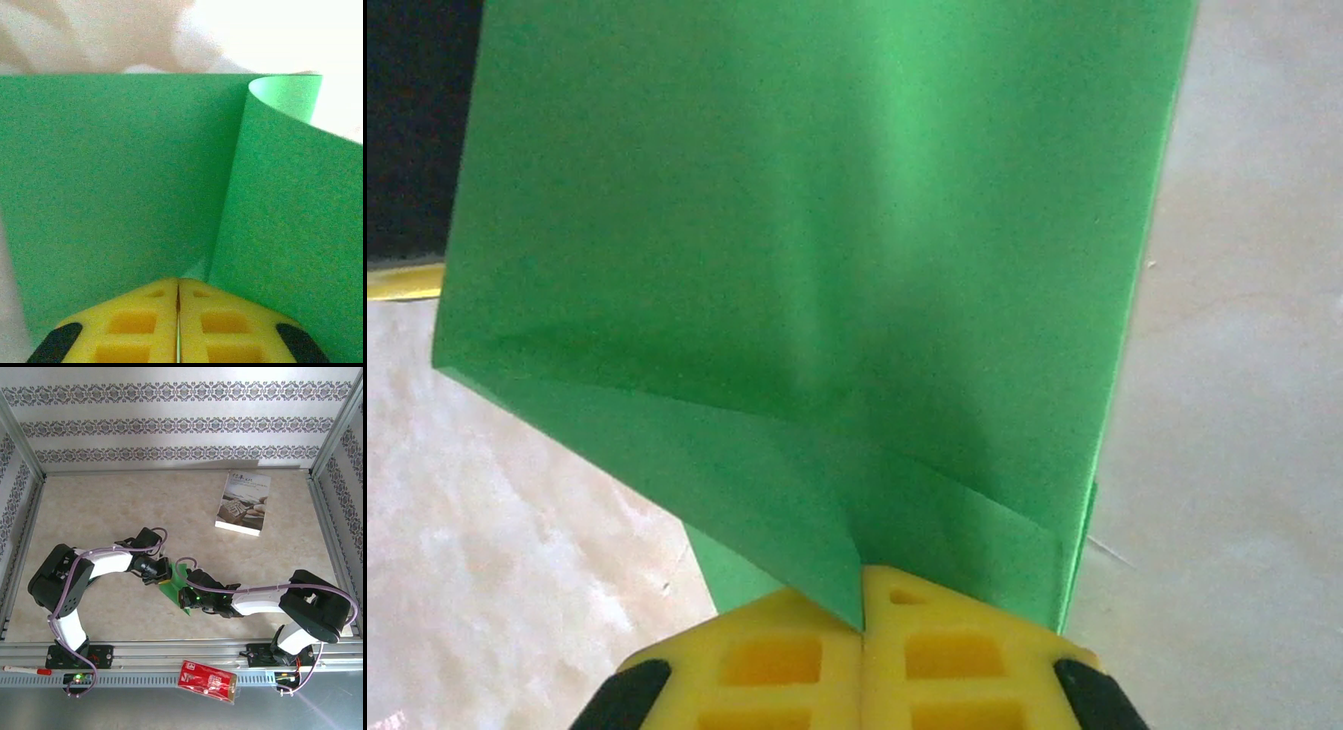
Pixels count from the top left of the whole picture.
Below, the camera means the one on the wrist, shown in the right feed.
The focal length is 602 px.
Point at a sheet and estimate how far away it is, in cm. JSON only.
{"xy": [809, 229], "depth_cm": 9.0}
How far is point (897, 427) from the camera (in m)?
0.09
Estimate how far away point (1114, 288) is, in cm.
7.9
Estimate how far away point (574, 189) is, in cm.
6.5
